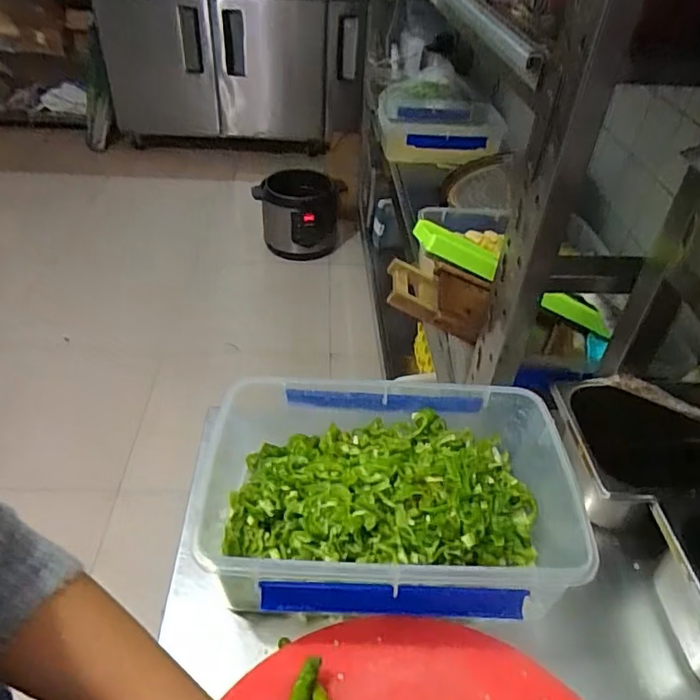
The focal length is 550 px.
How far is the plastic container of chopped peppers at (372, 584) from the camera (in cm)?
59.7
